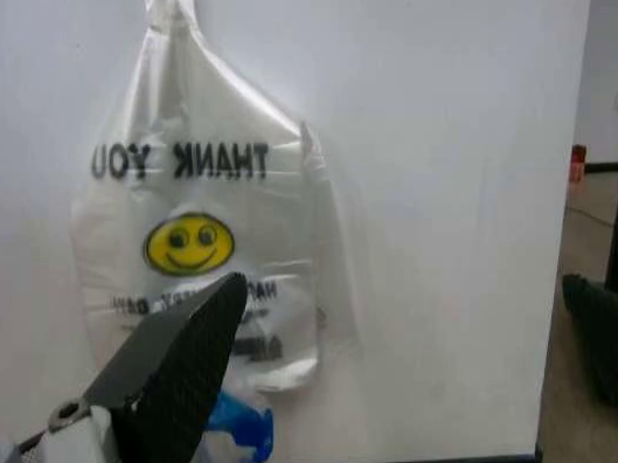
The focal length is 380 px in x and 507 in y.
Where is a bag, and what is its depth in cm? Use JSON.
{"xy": [194, 193], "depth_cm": 50.2}
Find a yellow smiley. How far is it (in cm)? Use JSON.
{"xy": [194, 242], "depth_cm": 51.0}
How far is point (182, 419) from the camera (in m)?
0.085
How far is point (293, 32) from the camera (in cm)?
46.6
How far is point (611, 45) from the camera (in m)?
2.280
